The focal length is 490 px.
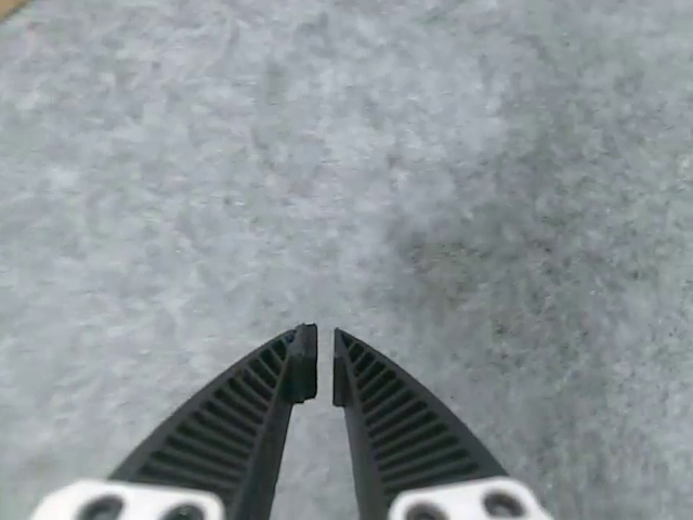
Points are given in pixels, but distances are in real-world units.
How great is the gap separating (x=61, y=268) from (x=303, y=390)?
145mm

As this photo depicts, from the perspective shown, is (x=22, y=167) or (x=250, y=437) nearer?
(x=250, y=437)

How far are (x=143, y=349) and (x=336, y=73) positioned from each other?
0.464 feet

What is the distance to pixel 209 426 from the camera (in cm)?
9.2

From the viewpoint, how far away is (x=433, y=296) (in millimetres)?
198

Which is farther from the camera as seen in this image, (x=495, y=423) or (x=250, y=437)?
(x=495, y=423)

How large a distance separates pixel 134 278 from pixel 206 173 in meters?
0.05

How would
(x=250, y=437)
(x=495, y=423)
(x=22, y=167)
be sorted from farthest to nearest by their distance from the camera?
1. (x=22, y=167)
2. (x=495, y=423)
3. (x=250, y=437)

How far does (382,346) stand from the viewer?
0.20 metres

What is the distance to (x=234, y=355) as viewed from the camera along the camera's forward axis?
0.20 meters

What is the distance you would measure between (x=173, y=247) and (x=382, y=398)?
134 mm

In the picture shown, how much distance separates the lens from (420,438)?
9.2 centimetres

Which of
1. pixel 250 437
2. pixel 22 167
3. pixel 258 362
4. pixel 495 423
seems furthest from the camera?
pixel 22 167

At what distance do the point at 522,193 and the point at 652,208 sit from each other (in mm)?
52

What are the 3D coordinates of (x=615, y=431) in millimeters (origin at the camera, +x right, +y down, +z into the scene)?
(99, 66, 187)

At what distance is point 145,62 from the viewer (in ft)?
0.71

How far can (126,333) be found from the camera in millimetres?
201

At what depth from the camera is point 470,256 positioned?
199 mm

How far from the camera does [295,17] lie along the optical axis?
217 mm

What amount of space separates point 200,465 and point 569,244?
0.546 ft

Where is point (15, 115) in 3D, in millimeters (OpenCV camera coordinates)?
(-152, -64, 217)

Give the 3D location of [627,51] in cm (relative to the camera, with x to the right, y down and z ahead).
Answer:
(11.5, -8.9, 20.8)
